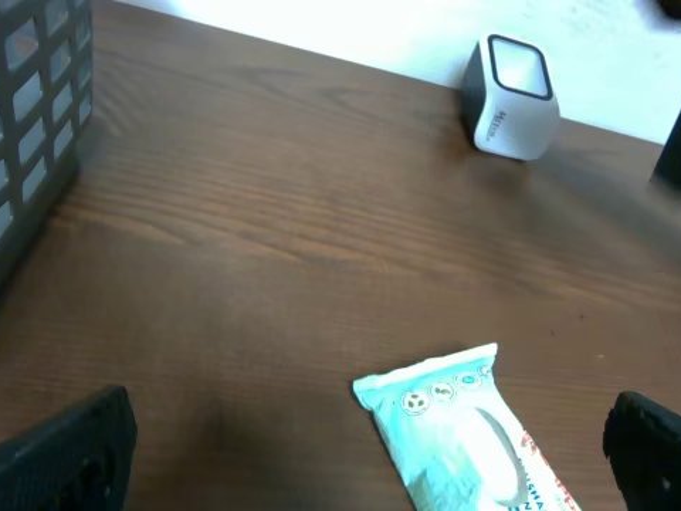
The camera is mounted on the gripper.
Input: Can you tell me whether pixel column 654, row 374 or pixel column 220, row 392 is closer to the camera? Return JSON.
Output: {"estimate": "pixel column 220, row 392"}
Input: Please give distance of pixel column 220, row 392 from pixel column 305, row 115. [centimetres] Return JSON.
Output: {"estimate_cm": 28.9}
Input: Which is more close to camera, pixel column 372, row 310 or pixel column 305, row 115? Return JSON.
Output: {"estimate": "pixel column 372, row 310"}
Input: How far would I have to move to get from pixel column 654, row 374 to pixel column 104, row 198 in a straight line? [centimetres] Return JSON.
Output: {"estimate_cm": 39.8}
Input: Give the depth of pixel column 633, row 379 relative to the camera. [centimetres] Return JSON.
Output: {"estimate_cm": 30.3}
